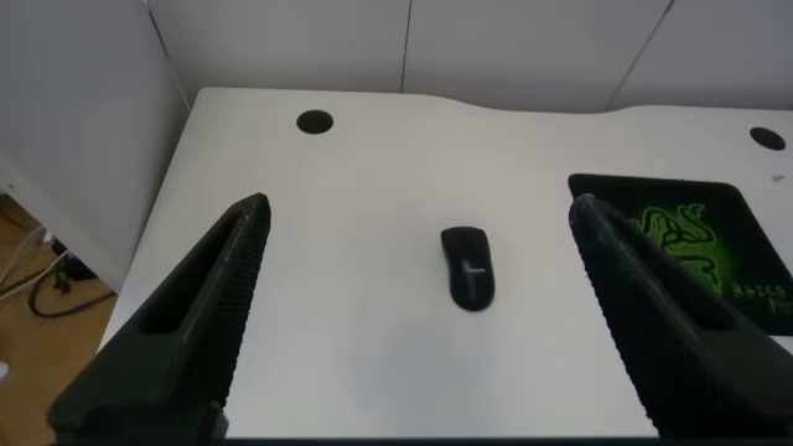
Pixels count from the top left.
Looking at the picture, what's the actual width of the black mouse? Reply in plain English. roughly 0.049 meters
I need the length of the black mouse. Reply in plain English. I'd guess 0.103 meters.
